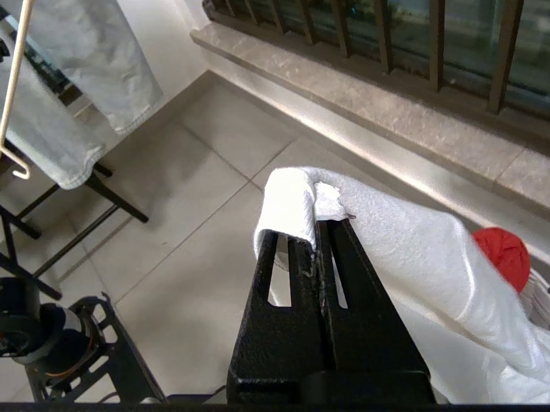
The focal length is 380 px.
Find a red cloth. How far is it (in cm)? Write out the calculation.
Pixel: (502, 245)
Edges: (487, 228), (528, 278)
Span in pixels = √((528 − 487)² + (278 − 228)²) = 65 px
True span ≈ 8.6 cm
Depth = focal length × true span ÷ span in pixels = 380 × 8.6 ÷ 65 = 50.3 cm
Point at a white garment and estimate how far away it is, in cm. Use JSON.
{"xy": [79, 29], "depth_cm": 79.2}
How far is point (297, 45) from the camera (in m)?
1.053
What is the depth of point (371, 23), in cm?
81.4
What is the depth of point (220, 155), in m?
1.391
